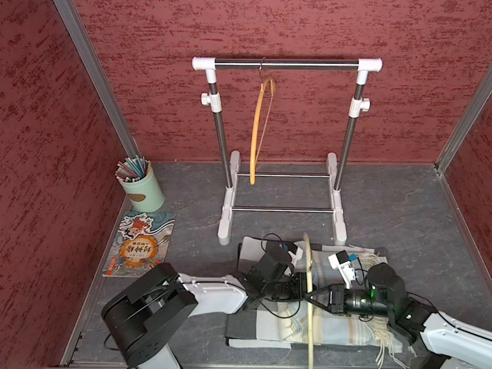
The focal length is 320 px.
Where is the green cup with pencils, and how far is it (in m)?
(135, 173), 1.039 m
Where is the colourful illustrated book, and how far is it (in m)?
(138, 235), 1.017 m
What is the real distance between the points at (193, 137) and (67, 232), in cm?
51.6
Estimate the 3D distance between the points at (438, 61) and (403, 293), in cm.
70.7
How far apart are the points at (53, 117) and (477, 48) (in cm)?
116.9
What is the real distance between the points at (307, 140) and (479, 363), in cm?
85.1
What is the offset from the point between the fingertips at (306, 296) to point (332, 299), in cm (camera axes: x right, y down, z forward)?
5.6, -0.9, -5.2
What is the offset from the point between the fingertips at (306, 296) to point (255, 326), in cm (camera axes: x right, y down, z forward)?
-12.8, 10.3, 6.9
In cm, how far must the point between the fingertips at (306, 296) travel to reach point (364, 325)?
18.9
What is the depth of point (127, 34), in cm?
88.9
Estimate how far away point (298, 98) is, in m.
1.040
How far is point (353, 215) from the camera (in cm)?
108.1
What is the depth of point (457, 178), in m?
1.185
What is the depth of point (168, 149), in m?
1.219
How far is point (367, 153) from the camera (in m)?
1.244
